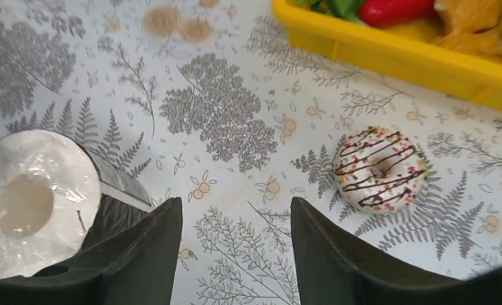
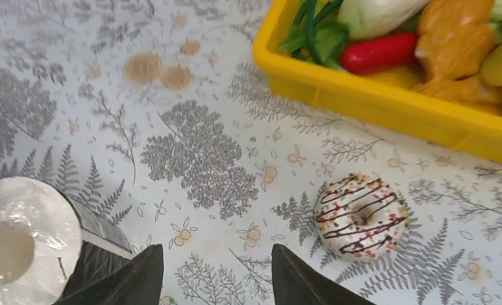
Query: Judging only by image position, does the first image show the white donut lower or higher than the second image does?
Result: higher
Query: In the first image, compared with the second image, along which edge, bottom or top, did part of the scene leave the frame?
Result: top
